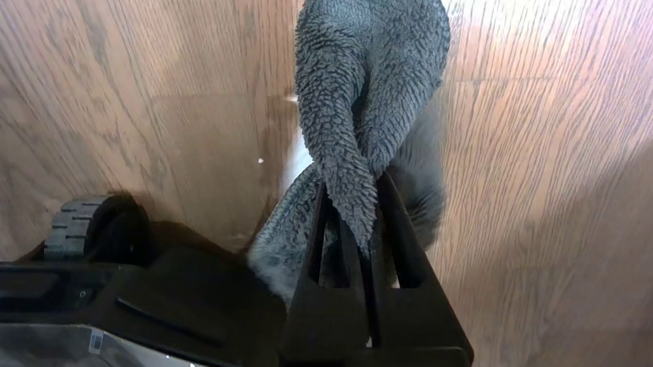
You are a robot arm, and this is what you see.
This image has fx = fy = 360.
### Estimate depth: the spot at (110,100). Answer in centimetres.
46.4 cm

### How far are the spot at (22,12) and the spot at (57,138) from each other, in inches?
6.3 in

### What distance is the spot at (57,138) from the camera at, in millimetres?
493 mm

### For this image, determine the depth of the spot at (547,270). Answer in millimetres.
605 mm

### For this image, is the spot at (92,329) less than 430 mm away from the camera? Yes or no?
Yes

